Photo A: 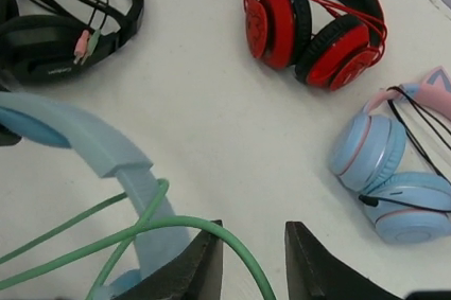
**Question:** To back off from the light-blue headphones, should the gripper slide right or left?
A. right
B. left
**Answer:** B

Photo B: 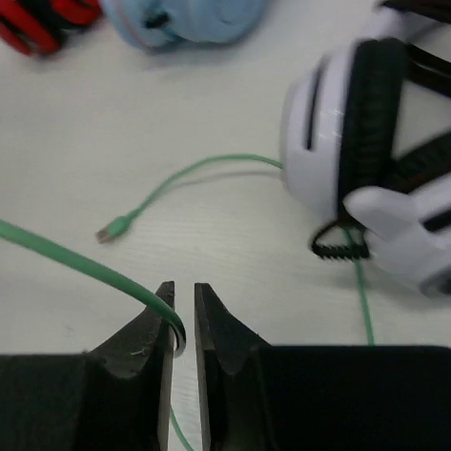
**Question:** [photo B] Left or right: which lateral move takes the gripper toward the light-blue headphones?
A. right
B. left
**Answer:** B

